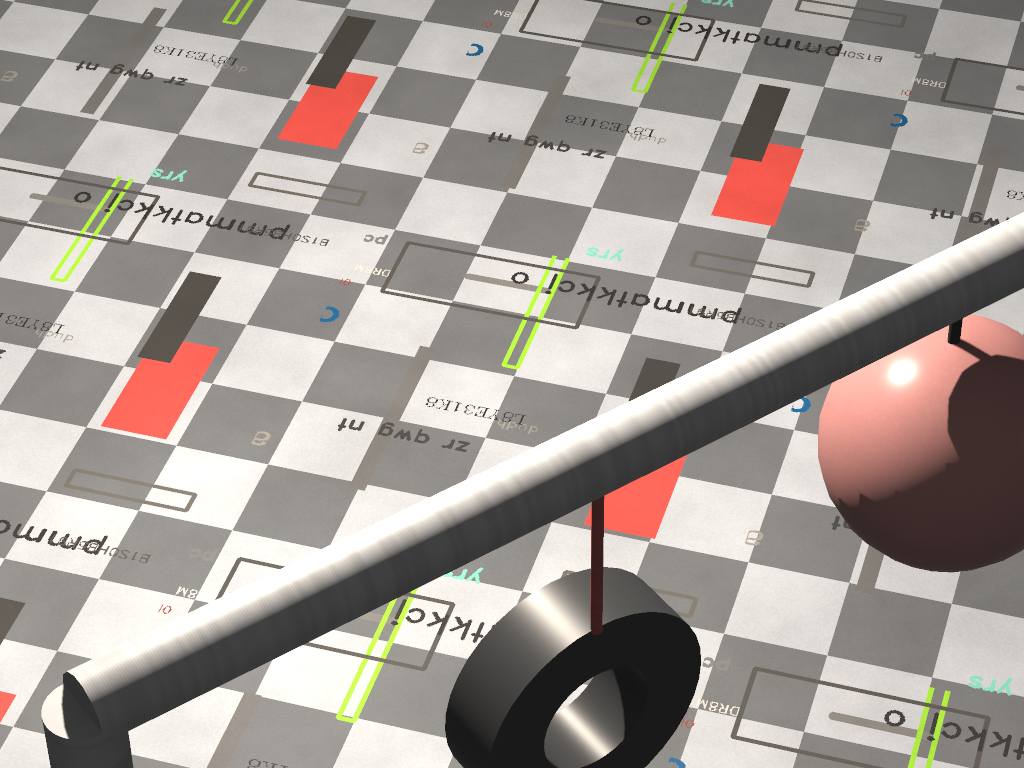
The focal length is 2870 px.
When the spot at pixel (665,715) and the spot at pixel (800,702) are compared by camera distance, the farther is the spot at pixel (800,702).
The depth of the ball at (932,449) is 706 mm.
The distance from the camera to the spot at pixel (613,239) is 1088 mm.
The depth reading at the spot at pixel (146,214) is 1103 mm.
